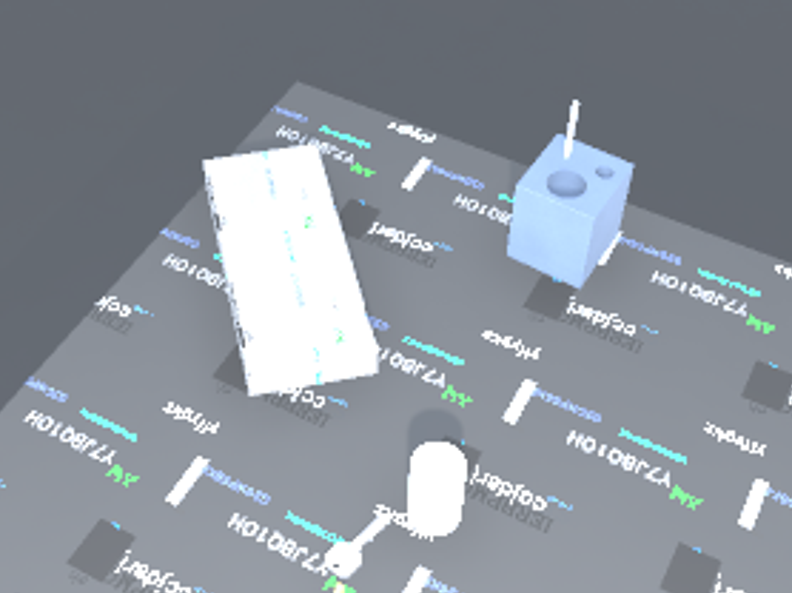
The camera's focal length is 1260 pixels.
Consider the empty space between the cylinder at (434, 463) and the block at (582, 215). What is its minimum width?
approx. 19.0 cm
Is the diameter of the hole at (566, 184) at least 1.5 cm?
yes
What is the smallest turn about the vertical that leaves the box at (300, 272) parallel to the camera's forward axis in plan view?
approx. 16°
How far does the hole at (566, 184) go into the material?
approx. 1.5 cm
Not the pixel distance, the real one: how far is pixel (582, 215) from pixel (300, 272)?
approx. 19.0 cm
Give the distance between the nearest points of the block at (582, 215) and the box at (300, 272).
approx. 11.4 cm
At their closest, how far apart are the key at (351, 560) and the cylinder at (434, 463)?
approx. 1.0 cm
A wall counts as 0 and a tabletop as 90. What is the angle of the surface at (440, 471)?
approx. 89°
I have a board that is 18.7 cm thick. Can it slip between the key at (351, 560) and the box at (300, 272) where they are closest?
no
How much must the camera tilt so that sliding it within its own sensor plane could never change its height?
approx. 40°
